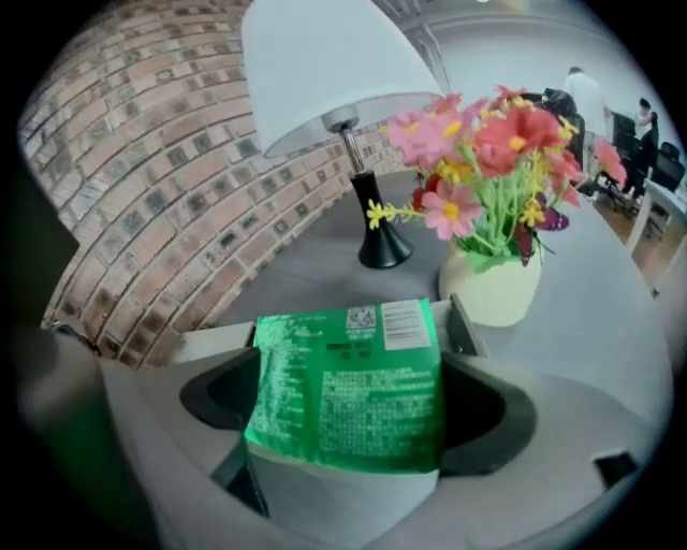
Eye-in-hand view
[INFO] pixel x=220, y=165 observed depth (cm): 30.1
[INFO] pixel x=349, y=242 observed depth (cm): 35.7
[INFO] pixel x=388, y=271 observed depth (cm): 24.8
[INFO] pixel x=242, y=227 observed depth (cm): 37.9
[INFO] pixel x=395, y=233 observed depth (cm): 24.8
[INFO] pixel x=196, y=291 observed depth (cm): 30.8
